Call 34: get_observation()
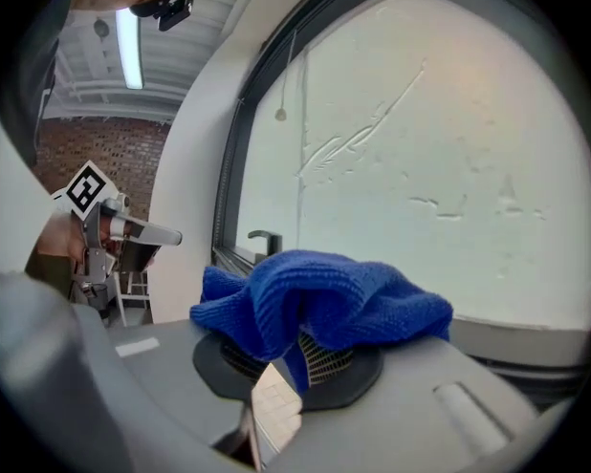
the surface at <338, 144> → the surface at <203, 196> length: 60 cm
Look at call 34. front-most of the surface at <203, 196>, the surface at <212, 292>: the surface at <212, 292>
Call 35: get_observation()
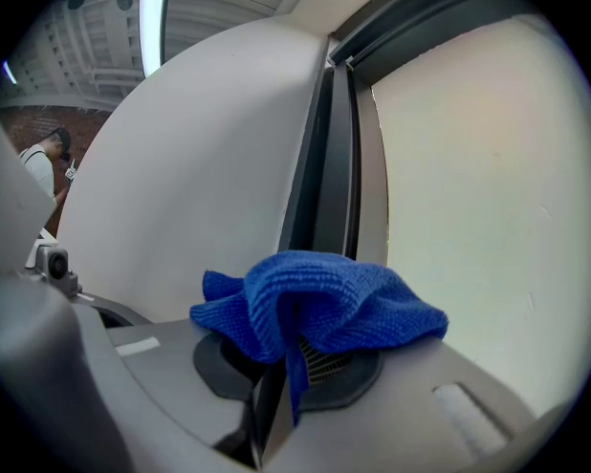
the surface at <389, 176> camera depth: 16 cm
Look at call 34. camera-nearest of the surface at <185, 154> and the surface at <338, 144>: the surface at <338, 144>
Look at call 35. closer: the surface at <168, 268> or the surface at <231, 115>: the surface at <168, 268>
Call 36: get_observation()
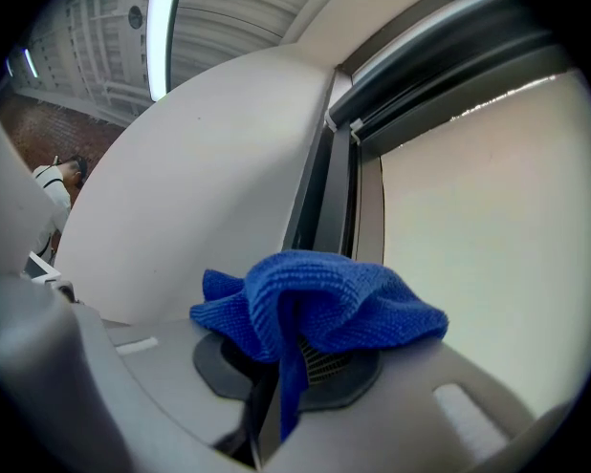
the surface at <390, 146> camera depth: 18 cm
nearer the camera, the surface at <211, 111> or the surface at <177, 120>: the surface at <177, 120>
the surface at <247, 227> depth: 17 cm
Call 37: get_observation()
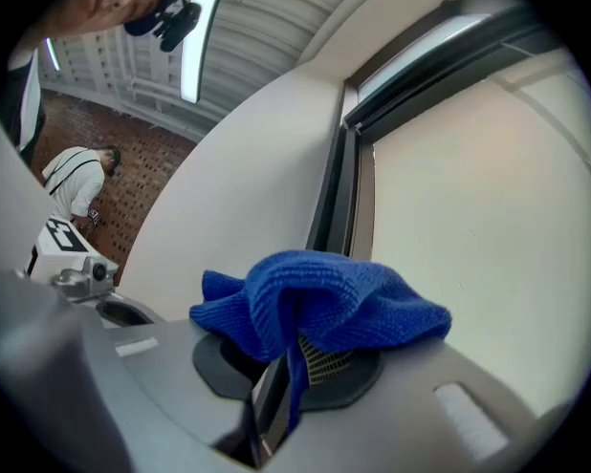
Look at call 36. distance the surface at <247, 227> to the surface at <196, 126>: 17 cm
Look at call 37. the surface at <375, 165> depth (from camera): 34 cm
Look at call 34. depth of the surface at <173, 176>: 48 cm
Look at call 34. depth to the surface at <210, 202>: 58 cm
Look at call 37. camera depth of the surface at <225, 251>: 23 cm
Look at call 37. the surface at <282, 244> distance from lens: 28 cm
